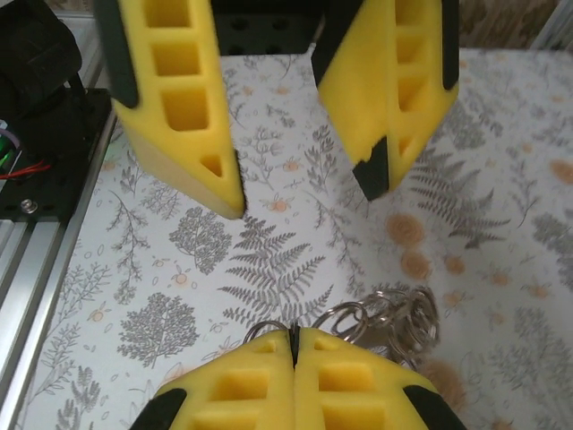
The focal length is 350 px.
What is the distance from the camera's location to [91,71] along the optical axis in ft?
1.564

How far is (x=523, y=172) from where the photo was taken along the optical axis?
0.417 metres

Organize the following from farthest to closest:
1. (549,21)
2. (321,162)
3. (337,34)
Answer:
(549,21), (321,162), (337,34)

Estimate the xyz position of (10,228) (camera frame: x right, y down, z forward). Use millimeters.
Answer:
(-265, 13, 328)

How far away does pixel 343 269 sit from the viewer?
0.327m

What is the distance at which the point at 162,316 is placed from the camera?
29.0 centimetres

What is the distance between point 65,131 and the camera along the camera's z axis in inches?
13.80

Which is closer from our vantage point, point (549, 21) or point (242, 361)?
point (242, 361)

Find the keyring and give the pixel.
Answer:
(385, 316)

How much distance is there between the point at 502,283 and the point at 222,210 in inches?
12.92

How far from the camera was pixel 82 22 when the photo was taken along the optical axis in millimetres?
546

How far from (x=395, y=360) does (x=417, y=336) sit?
0.095 ft

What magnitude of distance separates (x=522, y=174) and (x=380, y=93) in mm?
403

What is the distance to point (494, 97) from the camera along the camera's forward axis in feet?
1.651

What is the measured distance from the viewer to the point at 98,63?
0.488 m

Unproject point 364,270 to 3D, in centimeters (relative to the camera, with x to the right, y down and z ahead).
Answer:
(7.1, 5.3, 32.8)

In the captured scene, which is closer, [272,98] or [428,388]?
[428,388]

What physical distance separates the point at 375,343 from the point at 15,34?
1.243ft
